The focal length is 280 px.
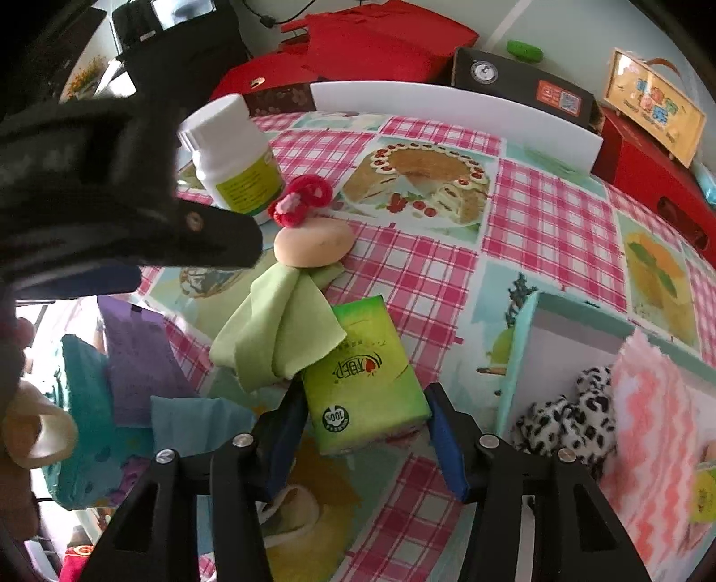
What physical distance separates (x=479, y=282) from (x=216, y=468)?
0.158m

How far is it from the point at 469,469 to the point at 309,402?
0.221 ft

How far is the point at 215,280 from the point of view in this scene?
18.5cm

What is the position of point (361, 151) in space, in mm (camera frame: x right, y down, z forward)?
(-1, -155, 226)

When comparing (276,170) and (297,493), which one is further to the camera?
(276,170)

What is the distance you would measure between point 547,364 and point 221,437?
0.167m

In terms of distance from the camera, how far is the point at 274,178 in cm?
18.0

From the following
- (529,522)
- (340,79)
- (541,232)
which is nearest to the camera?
(529,522)

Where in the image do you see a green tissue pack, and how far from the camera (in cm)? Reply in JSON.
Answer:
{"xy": [362, 376], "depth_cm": 11.1}

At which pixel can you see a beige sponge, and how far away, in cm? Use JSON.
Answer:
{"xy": [313, 244], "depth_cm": 15.3}

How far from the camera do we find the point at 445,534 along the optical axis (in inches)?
3.75

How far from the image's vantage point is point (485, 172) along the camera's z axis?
7.68 inches

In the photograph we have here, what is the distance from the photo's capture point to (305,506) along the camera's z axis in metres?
0.110

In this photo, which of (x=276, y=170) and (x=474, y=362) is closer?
(x=474, y=362)

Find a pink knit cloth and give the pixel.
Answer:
(658, 425)

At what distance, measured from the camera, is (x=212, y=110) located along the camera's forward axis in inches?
4.73

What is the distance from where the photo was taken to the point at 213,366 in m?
0.152

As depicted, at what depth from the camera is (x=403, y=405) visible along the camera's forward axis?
10.4cm

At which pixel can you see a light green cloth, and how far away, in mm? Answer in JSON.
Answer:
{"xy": [277, 331], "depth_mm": 119}

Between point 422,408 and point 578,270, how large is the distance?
0.490 feet

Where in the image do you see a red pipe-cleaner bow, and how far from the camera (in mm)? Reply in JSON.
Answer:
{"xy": [300, 202], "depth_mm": 165}

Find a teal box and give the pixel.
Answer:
(527, 340)

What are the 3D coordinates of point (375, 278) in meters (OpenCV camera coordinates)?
(0.008, -0.022, 0.165)
